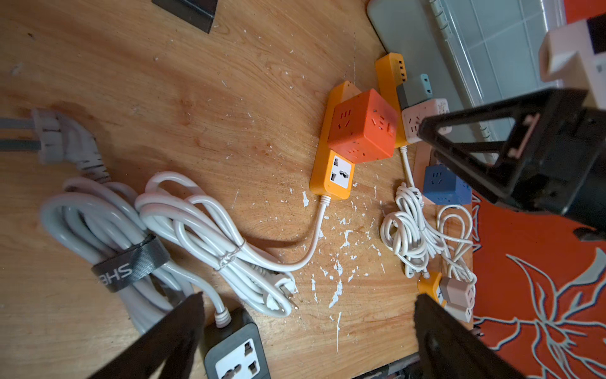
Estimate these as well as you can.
Give me the fingertip distance to the orange-red plug cube.
Roughly 19.2 centimeters.
How much farther forward along the tool axis is the yellow socket strip located at x=390, y=67 than the fingertips?
Something like 35.5 centimeters.
gripper has to go left to reach the yellow socket strip located at x=390, y=67? Return a boolean.
False
Looking through the gripper camera, what's the vertical distance between the gripper's aim line and the yellow socket strip located at x=390, y=67?
About 9.0 centimeters up.
